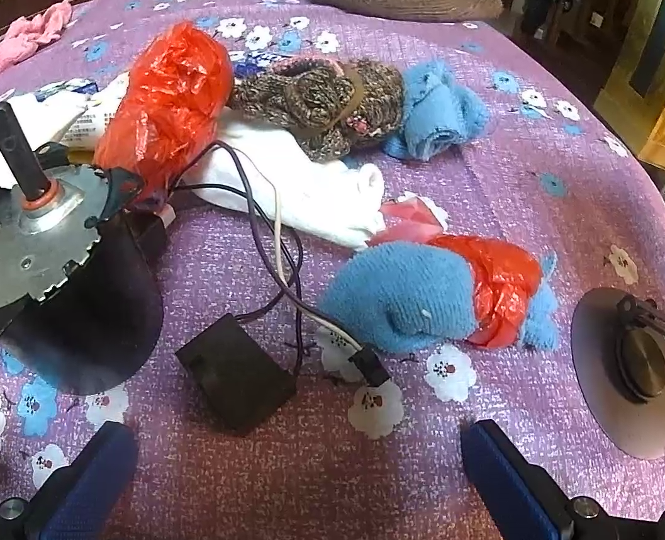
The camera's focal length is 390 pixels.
Along the viewing direction, how far away is the red plastic bag at pixel x=167, y=95? Report lengths in m. Just the number. -> 0.104
Which lies at a shorter distance from the camera: the motor at pixel x=48, y=259 or the blue sock at pixel x=438, y=114? -> motor
The white cloth at pixel x=293, y=184 is how far from the camera? Report lengths in m. Just the number. -> 0.130
Which of pixel x=168, y=209 and the black adapter at pixel x=236, y=372 is the camera farther from? -> pixel x=168, y=209
